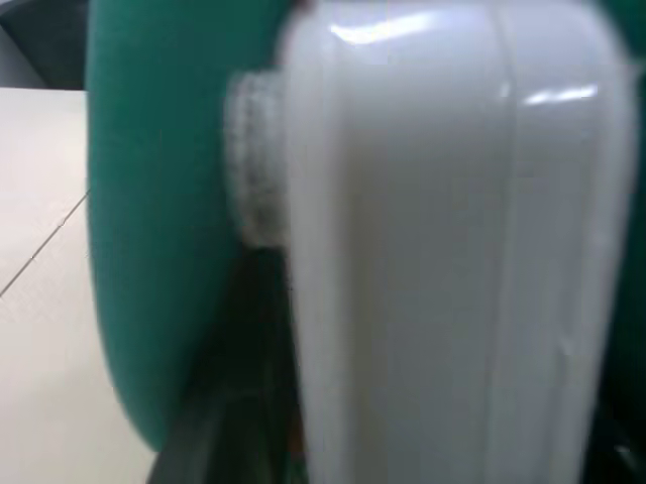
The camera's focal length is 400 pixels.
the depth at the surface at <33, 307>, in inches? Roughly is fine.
11 inches

